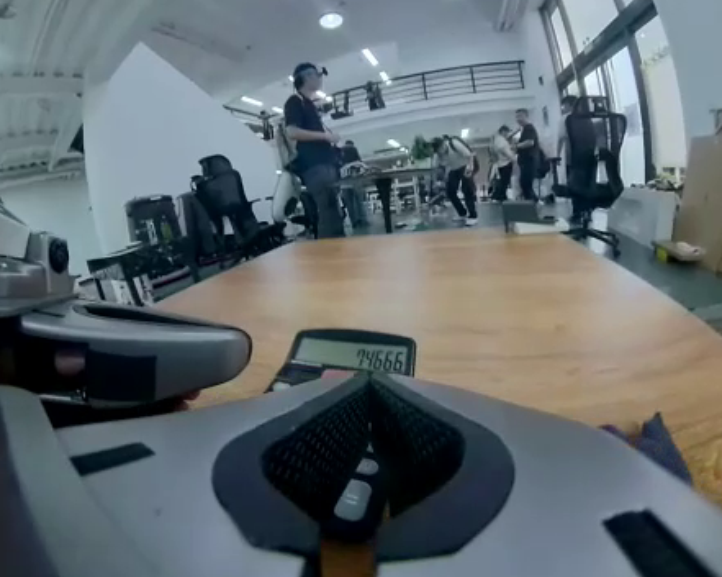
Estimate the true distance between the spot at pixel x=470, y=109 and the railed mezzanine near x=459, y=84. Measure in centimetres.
~66 cm.
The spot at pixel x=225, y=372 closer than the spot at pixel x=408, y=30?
Yes.
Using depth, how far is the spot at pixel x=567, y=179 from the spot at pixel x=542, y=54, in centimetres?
~456 cm.
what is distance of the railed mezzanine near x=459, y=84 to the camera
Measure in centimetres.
~437 cm.
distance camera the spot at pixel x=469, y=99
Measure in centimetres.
~448 cm.
